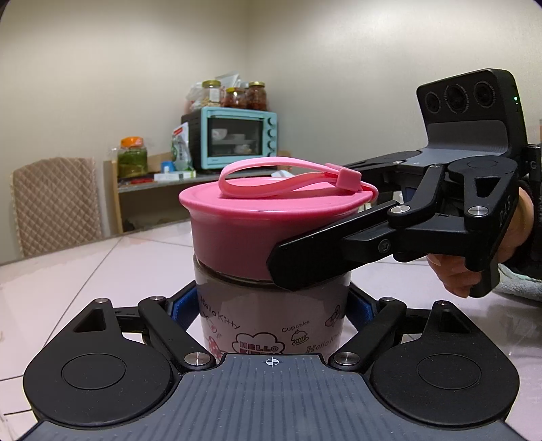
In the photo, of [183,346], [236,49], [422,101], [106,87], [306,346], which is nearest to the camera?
[183,346]

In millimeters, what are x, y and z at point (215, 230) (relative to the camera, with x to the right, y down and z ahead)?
(-20, 2, 89)

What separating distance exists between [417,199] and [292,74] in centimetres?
133.1

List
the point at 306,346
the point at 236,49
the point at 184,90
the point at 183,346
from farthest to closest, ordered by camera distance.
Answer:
the point at 236,49 > the point at 184,90 > the point at 306,346 > the point at 183,346

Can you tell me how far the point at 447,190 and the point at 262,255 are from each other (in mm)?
97

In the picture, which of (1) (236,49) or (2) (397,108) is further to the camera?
(1) (236,49)

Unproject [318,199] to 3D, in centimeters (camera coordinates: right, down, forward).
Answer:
(2.0, -1.1, 10.7)

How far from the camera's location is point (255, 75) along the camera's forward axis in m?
1.349

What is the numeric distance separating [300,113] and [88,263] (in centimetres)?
115.0

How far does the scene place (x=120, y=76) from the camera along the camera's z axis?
939 millimetres

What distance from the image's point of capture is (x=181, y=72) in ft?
3.761

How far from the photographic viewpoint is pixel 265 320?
0.314ft

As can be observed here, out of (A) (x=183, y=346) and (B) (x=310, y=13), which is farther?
(B) (x=310, y=13)

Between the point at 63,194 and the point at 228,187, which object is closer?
the point at 228,187

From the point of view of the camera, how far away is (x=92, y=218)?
2.988ft

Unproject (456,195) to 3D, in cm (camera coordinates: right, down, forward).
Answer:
(9.2, -1.4, 10.1)

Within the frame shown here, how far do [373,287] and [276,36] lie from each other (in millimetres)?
1457

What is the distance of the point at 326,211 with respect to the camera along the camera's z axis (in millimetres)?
91

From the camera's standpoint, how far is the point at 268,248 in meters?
0.088

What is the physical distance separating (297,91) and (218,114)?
0.428 meters

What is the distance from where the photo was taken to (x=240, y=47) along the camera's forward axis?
132.7cm

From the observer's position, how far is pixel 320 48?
1016 millimetres

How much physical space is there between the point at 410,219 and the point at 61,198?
1.181 metres
